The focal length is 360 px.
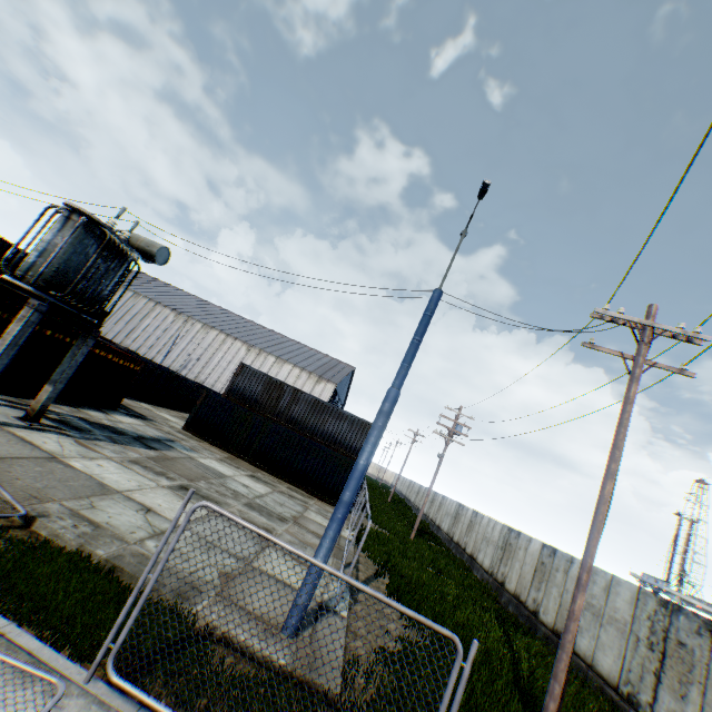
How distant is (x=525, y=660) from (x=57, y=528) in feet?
39.7

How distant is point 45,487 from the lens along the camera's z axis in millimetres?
7723

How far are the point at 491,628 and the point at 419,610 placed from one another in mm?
2922

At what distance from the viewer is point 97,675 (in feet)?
14.2

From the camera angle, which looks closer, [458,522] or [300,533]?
[300,533]

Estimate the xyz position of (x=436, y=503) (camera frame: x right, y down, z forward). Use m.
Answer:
(8.81, 16.11, 38.91)

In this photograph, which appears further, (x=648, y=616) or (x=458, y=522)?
(x=458, y=522)

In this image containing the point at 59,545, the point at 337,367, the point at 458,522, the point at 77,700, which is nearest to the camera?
the point at 77,700

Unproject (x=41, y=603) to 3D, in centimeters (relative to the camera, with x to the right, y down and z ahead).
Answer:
(-427, 336, 483)

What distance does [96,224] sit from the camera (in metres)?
11.1

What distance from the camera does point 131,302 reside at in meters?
56.6

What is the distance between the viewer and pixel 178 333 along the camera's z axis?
54.6 m

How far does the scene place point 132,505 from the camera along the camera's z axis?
891cm

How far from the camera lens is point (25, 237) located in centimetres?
1047

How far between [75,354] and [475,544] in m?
25.0

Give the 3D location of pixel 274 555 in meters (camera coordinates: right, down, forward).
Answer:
(-2.31, 5.65, 10.07)

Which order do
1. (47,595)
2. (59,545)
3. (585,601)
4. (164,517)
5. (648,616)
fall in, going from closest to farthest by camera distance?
1. (47,595)
2. (59,545)
3. (164,517)
4. (648,616)
5. (585,601)

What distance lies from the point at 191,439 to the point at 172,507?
12868 mm

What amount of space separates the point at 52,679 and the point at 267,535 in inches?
101

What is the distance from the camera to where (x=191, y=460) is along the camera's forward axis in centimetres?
1669

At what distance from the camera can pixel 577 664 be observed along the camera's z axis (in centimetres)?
1189

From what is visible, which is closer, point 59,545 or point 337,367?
point 59,545

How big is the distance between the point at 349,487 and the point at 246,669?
3.22 meters
